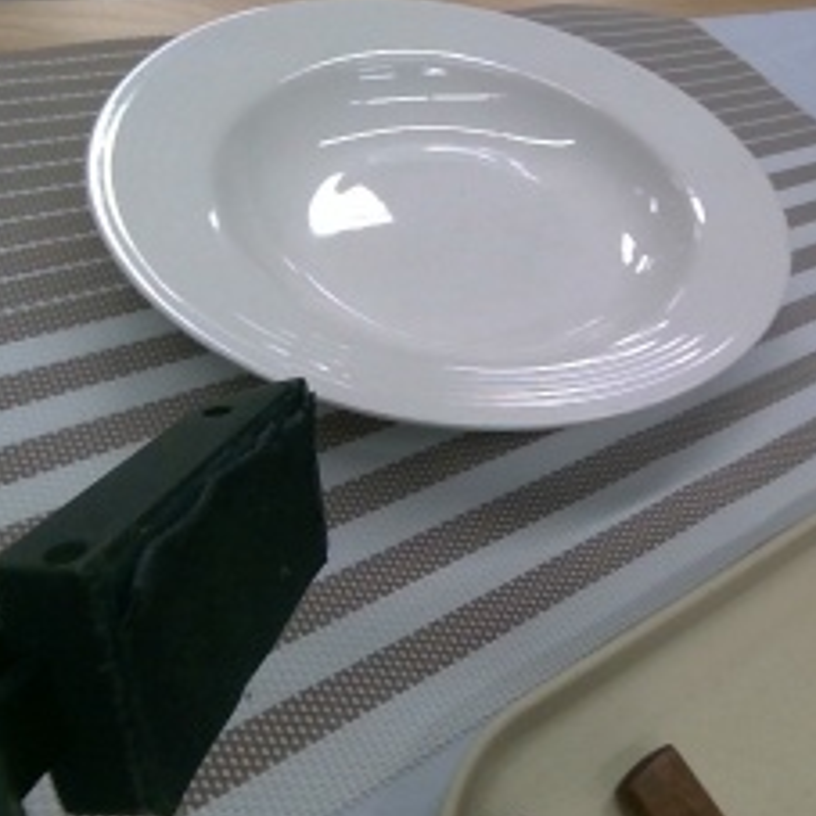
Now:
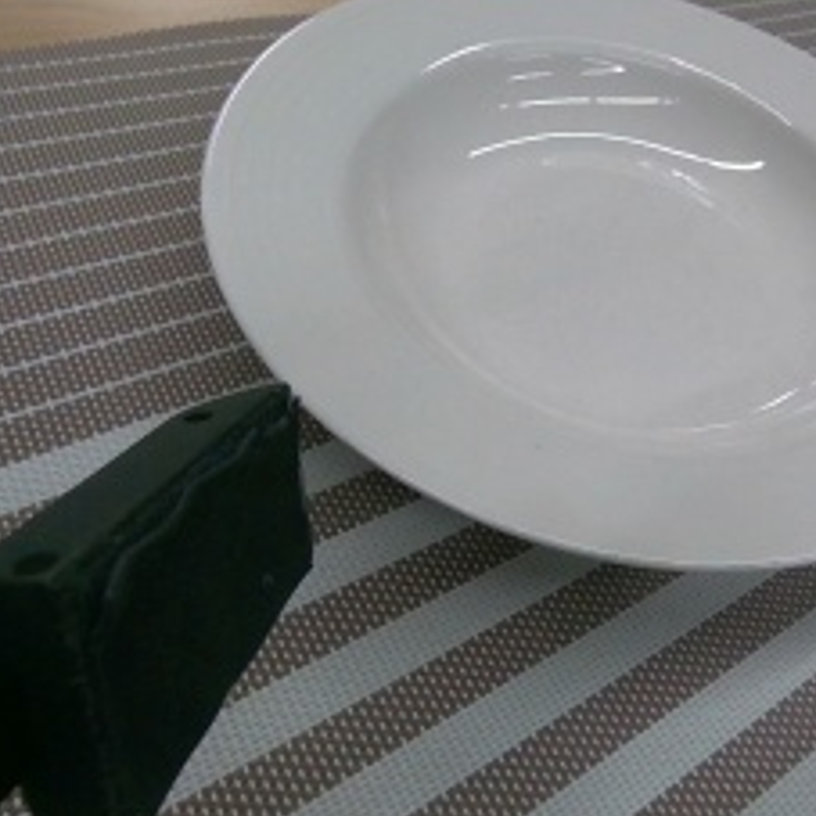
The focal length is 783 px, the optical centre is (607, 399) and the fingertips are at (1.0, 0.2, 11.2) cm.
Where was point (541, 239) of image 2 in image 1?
[378, 207]
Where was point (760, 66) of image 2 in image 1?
[585, 70]
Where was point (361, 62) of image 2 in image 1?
[225, 71]
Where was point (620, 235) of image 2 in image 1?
[447, 202]
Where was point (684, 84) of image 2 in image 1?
[510, 83]
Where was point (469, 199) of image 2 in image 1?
[322, 180]
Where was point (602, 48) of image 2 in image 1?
[440, 58]
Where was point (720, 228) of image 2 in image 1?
[542, 196]
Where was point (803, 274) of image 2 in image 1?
[610, 230]
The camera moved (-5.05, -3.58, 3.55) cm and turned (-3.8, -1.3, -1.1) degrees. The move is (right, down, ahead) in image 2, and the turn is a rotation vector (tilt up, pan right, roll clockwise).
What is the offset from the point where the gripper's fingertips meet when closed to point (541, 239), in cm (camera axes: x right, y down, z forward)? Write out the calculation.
Same point in image 1: (378, 207)
Lens distortion: small
Corrected for the turn = (378, 207) rotated by (3.8, 1.3, 1.1) degrees = (397, 148)
Parallax in x = 397 - 541 = -144 px
Pixels from centre = 397 - 607 = -210 px
Depth = (focal length · move right - pixels from centre · move ahead) / parallax = (783 · (-5.05) - (-210) · 3.55) / (-144) = (-3954.15 - (-745.5)) / (-144) = -3208.65 / (-144) = 22.3 cm
Right of the camera = (x - centre x) · depth / focal length = (541 - 607) · 22.3 / 783 = -1.9 cm
Down from the camera = (y - centre y) · depth / focal length = (239 - 399) · 22.3 / 783 = -4.6 cm
From the fingertips = (right, down, depth) - fingertips = (-1.9, -4.6, 22.3) - (1.0, 0.2, 11.2) = (-2.9, -4.8, 11.1) cm
Would closing now pinch that exact spot? no
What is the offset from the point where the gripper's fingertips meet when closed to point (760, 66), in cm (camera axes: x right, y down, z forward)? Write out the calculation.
Same point in image 1: (585, 70)
Lens distortion: small
Corrected for the turn = (585, 70) rotated by (3.8, 1.3, 1.1) degrees = (609, 7)
Parallax in x = 609 - 760 = -151 px
Pixels from centre = 609 - 607 = 2 px
Depth = (focal length · move right - pixels from centre · move ahead) / parallax = (783 · (-5.05) - 2 · 3.55) / (-151) = (-3954.15 - 7.1) / (-151) = -3961.25 / (-151) = 26.2 cm
Right of the camera = (x - centre x) · depth / focal length = (760 - 607) · 26.2 / 783 = 5.1 cm
Down from the camera = (y - centre y) · depth / focal length = (66 - 399) · 26.2 / 783 = -11.1 cm
From the fingertips = (right, down, depth) - fingertips = (5.1, -11.1, 26.2) - (1.0, 0.2, 11.2) = (4.1, -11.3, 15.0) cm
Would closing now pinch that exact spot? no
